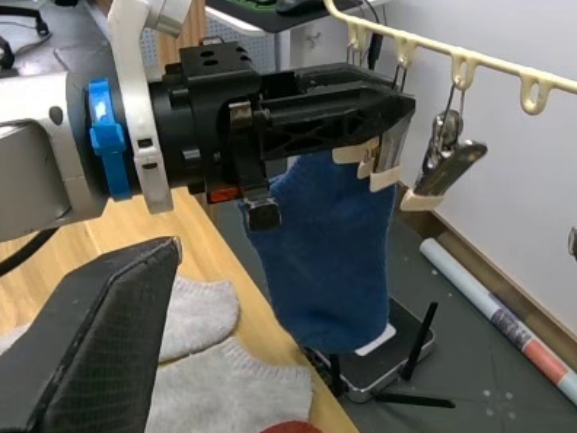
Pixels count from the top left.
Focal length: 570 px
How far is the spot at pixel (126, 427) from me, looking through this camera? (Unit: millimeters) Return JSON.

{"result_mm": 81}

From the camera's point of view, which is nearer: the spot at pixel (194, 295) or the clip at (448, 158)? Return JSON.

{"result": "clip at (448, 158)"}

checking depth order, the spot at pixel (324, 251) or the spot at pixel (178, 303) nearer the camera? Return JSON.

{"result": "spot at pixel (324, 251)"}

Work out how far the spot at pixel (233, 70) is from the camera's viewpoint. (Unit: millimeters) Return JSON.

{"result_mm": 220}

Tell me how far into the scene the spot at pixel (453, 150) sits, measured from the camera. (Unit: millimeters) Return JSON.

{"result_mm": 239}

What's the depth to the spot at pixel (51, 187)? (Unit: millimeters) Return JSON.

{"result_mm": 224}

